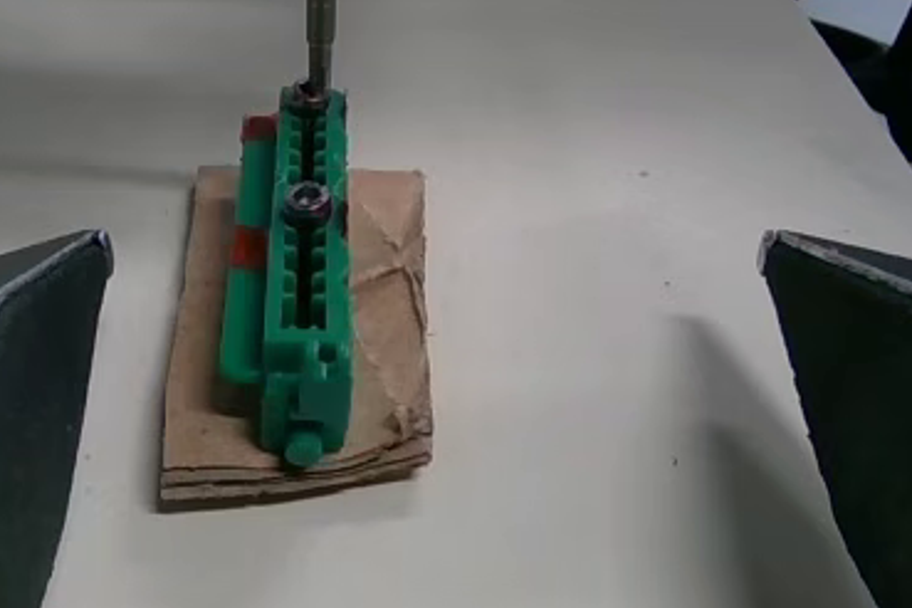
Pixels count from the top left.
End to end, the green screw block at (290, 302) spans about 4.1 centimetres.
